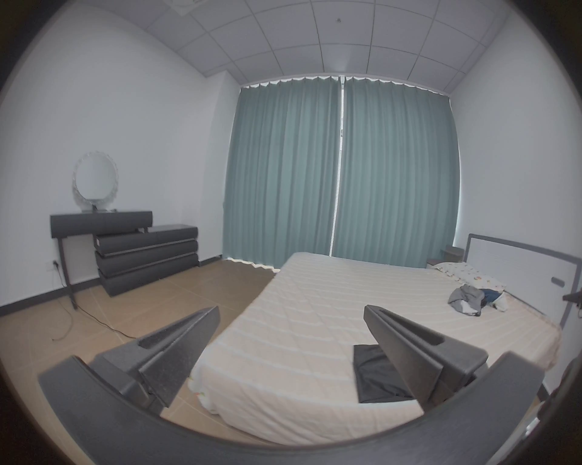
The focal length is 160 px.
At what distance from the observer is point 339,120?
171.7 cm

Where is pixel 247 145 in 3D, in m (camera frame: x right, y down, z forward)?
(-0.633, -1.289, 2.089)

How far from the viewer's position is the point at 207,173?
6.131ft

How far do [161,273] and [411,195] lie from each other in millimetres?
3040

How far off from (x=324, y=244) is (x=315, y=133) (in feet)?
4.796

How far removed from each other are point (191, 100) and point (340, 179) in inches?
94.47

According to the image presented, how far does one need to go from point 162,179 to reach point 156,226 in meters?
0.599

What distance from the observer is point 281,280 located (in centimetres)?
93.7

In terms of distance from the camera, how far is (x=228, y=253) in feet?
7.827

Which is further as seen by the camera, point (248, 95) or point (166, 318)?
point (248, 95)

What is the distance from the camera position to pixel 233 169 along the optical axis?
2.172 metres

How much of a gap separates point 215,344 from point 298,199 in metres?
1.823

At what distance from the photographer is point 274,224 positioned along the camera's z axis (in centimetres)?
213.2

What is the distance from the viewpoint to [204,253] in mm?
2022

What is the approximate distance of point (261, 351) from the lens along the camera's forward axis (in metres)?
0.398

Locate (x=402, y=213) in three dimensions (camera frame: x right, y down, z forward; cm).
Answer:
(137.1, -22.9, 166.5)

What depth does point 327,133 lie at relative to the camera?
5.843 ft

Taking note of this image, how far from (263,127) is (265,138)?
19.7 cm

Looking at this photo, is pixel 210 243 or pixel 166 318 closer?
pixel 166 318

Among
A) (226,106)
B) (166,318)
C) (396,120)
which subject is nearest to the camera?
(166,318)

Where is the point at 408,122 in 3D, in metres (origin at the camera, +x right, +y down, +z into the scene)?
(1.549, -1.445, 1.486)

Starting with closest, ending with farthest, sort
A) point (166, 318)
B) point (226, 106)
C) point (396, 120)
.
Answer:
1. point (166, 318)
2. point (396, 120)
3. point (226, 106)
